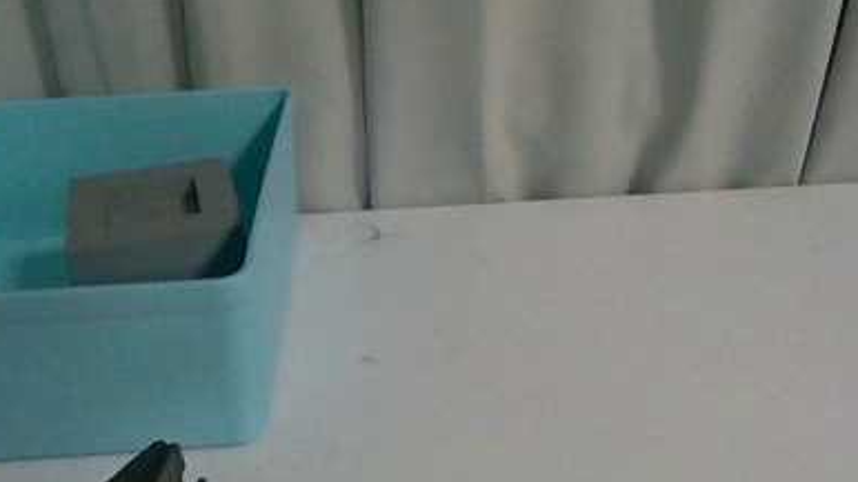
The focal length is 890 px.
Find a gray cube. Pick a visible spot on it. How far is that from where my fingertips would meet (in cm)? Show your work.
Where the fingertips would meet: at (503, 449), depth ≈ 10.0 cm
Gray cube: at (163, 223), depth ≈ 46.3 cm
Ahead = object depth - fingertip depth = 46.3 - 10.0 = 36.3 cm
Right of the fingertips ≈ -15.0 cm
Down from the fingertips ≈ -3.7 cm
Distance = sqrt(ahead^2 + right^2 + down^2) = sqrt(36.3^2 + (-15.0)^2 + (-3.7)^2) = 39.5 cm
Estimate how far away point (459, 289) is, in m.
0.553
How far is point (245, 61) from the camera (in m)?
0.572
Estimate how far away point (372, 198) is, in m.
0.646
